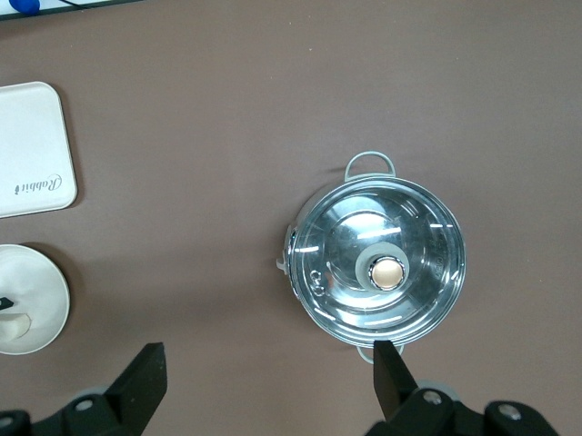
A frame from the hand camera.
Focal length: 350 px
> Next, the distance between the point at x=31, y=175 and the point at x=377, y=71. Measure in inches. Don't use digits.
Twenty-five inches.
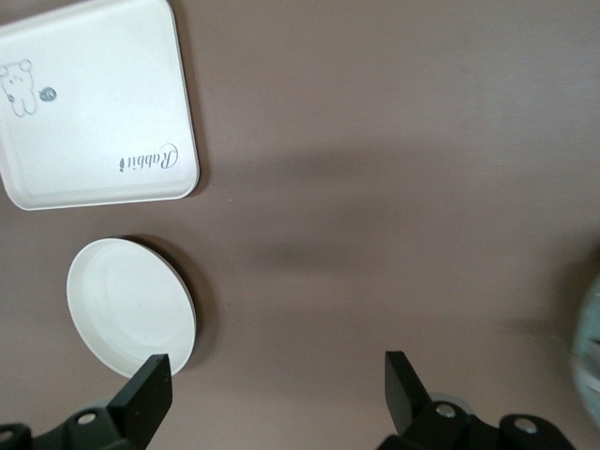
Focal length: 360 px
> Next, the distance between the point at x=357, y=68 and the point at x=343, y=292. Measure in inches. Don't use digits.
Nine inches.
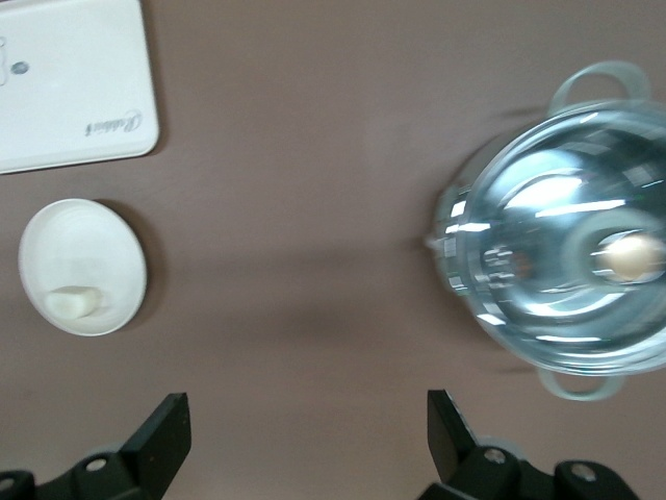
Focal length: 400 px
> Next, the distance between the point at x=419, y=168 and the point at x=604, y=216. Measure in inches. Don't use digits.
Nine inches.
